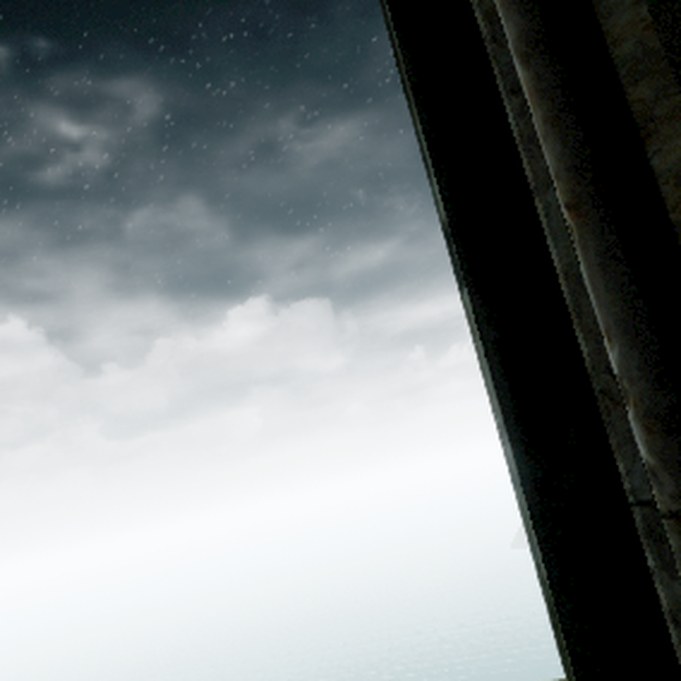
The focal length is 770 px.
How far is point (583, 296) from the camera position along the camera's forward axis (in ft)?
3.28

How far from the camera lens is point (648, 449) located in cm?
82

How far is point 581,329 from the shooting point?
1005 millimetres

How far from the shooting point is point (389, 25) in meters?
1.18

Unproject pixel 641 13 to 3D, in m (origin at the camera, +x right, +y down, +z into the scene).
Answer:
(0.32, -0.35, 0.77)

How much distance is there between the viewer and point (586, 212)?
0.86 metres

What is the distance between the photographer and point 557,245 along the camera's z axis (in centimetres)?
102

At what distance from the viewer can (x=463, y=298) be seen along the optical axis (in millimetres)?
1109

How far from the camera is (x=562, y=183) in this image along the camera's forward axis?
879 mm

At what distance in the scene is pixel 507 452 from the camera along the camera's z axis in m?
1.07
